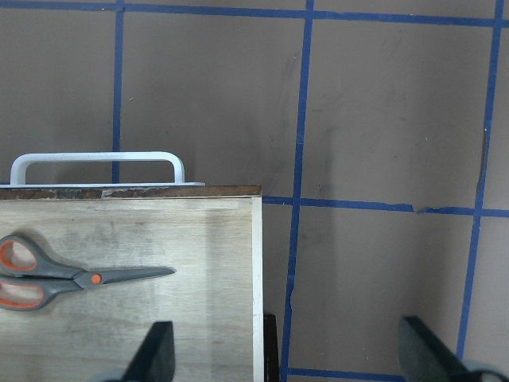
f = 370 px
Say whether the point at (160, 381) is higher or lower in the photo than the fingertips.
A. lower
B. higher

A. lower

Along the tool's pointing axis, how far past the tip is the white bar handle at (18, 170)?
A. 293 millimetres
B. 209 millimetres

B. 209 millimetres

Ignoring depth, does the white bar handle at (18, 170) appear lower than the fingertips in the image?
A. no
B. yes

A. no

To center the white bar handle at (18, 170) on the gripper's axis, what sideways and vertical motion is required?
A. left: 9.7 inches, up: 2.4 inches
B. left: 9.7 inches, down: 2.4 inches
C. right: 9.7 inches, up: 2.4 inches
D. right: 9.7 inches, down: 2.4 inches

A. left: 9.7 inches, up: 2.4 inches

